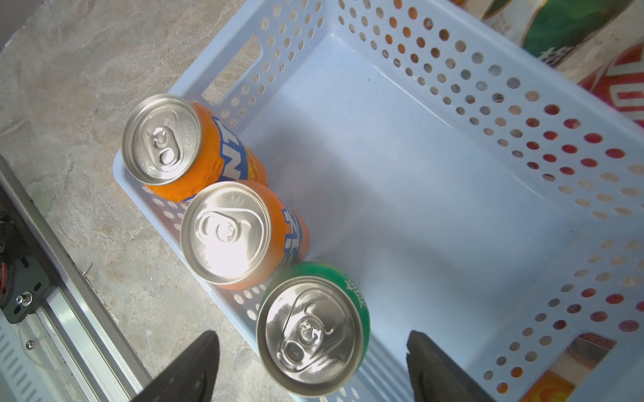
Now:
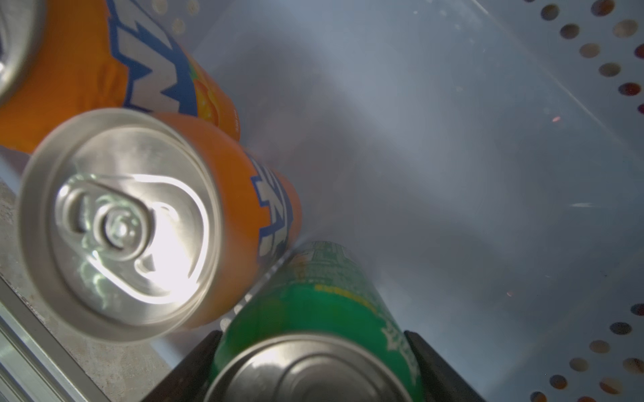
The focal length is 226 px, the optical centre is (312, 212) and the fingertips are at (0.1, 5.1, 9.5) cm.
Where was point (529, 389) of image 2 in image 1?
[484, 369]
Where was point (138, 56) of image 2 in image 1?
[228, 154]
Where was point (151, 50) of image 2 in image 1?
[232, 149]
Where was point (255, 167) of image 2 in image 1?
[283, 204]
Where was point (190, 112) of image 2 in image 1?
[245, 176]
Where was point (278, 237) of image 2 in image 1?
[294, 244]
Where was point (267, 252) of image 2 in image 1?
[288, 247]
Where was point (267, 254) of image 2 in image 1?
[288, 248]
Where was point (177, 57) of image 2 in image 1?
[241, 149]
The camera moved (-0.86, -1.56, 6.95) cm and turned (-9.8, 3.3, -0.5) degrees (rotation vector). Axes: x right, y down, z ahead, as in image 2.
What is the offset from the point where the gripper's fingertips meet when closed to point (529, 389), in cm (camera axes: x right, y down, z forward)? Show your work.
Match in image 1: (484, 369)
Lens distortion: small
With the camera's turn undone = (484, 369) rotated by (9.8, -3.3, 0.5) degrees = (449, 314)
Disparity in x = 449 - 529 = -80 px
Pixels from centre = 449 - 312 = 137 px
Depth = (focal length · move right - pixels from centre · move ahead) / disparity = (226 · (-0.86) - 137 · 6.95) / (-80) = (-194.36 - 952.15) / (-80) = -1146.51 / (-80) = 14.3 cm
Right of the camera ≈ 13.8 cm
Down from the camera ≈ 10.4 cm
From the fingertips = (right, down, depth) - fingertips = (13.8, 10.4, 14.3) - (0.1, 5.1, 9.5) = (13.7, 5.3, 4.8) cm
Between the fingers? no
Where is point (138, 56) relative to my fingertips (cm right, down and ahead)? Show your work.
Match in image 1: (228, 154)
Lens distortion: small
With the camera's turn undone = (228, 154) rotated by (9.8, -3.3, 0.5) degrees = (208, 108)
Disparity in x = 208 - 138 = 70 px
Pixels from centre = 208 - 312 = -104 px
Depth = (focal length · move right - pixels from centre · move ahead) / disparity = (226 · (-0.86) - (-104) · 6.95) / 70 = (-194.36 - (-722.8)) / 70 = 528.44 / 70 = 7.5 cm
Right of the camera ≈ -5.8 cm
Down from the camera ≈ -4.9 cm
From the fingertips = (right, down, depth) - fingertips = (-5.8, -4.9, 7.5) - (0.1, 5.1, 9.5) = (-5.9, -10.0, -2.0) cm
Between the fingers? no
